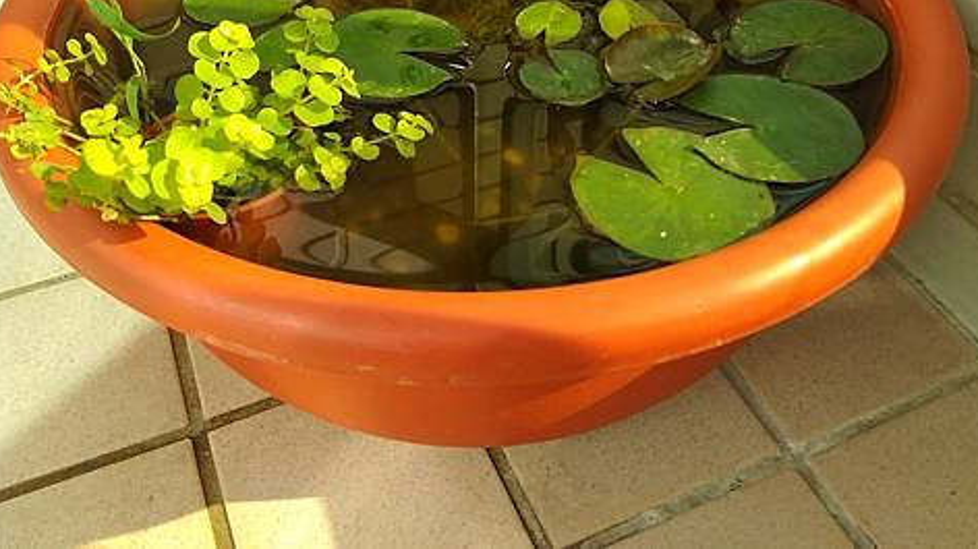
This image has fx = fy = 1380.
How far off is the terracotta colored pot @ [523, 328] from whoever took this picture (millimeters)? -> That's 698 mm.
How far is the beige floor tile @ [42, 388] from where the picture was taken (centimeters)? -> It's 94.9 cm away.
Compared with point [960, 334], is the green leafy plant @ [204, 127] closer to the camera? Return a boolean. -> True
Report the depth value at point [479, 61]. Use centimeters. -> That's 92.2 cm.
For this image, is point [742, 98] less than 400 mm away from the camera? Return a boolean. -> False
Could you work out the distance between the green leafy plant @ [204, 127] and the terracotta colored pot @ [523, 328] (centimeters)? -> Estimated: 21.9 cm.
